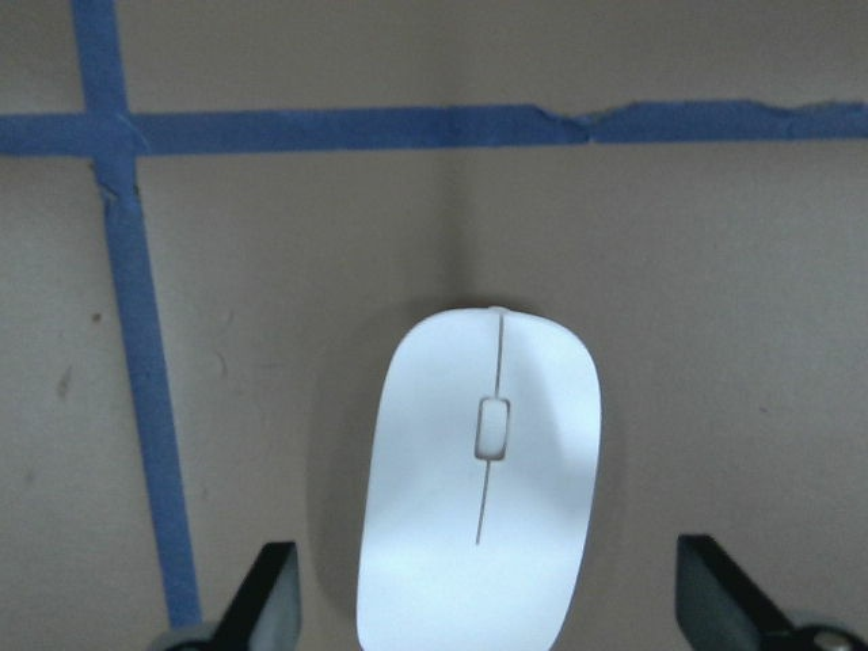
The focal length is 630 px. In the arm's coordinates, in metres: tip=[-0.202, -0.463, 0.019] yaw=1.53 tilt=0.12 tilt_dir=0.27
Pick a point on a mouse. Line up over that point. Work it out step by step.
Mouse: at (482, 475)
Where the gripper would land: (480, 540)
Error right in the picture ≈ 0.000 m
Error up in the picture ≈ 0.018 m
Picture right, in the arm's axes = (cos(yaw), sin(yaw)) = (cos(1.53), sin(1.53)) = (0.041, 0.999)
Picture up, in the arm's axes = (-sin(yaw), cos(yaw)) = (-0.999, 0.041)
Move = error right · picture right + error up · picture up = 0.000 · (0.041, 0.999) + 0.018 · (-0.999, 0.041) = (-0.018, 0.001) m
Target = tip + move = (-0.202, -0.463) + (-0.018, 0.001) = (-0.220, -0.462) m
Distance to move = √((-0.018)² + 0.001²) = 0.018 m
Lined up before moving (within 0.02 m)? 0.018 < 0.02, so yes
